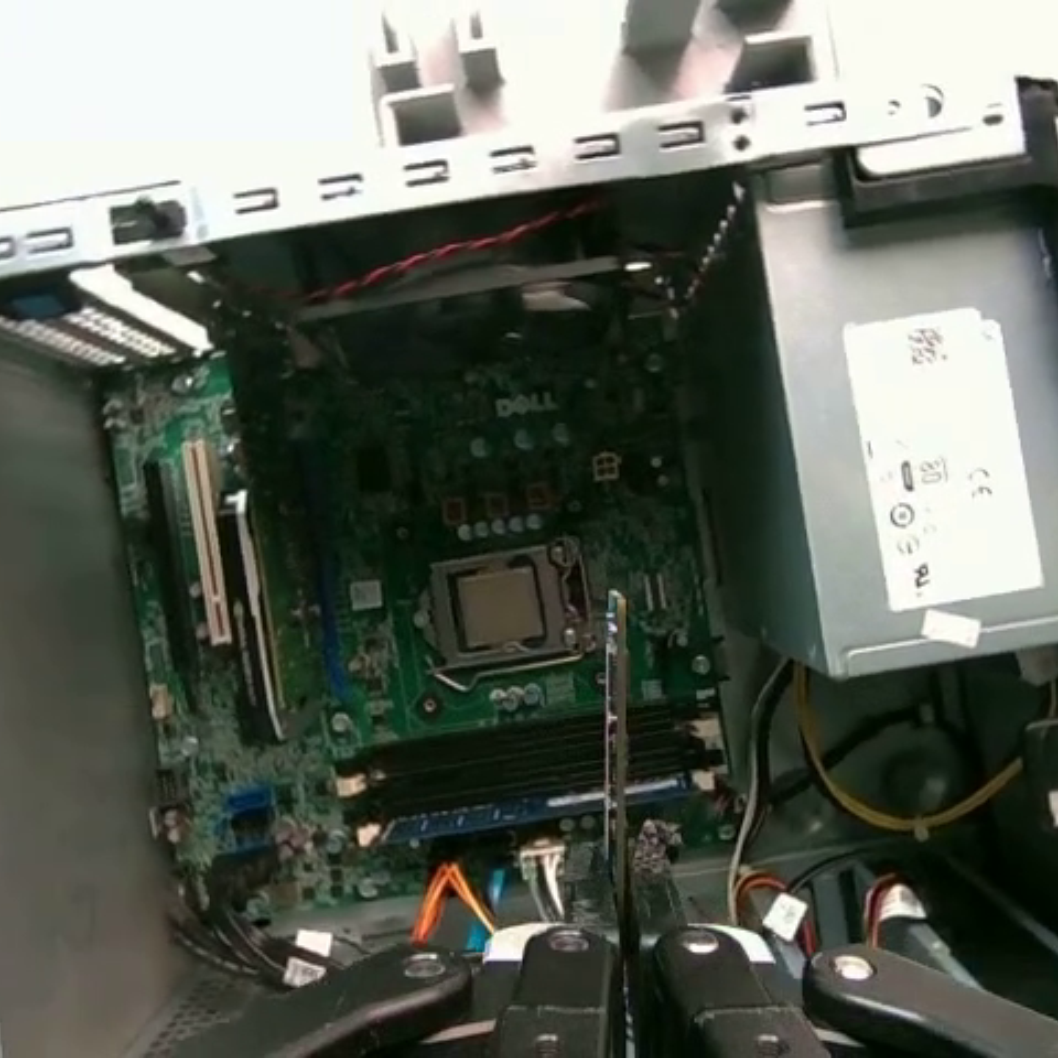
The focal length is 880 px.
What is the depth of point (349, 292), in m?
0.234
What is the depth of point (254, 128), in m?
0.390
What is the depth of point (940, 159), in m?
0.224
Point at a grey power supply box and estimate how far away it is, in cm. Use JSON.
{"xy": [904, 486], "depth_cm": 23.6}
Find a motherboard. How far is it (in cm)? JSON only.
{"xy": [380, 549], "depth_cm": 37.7}
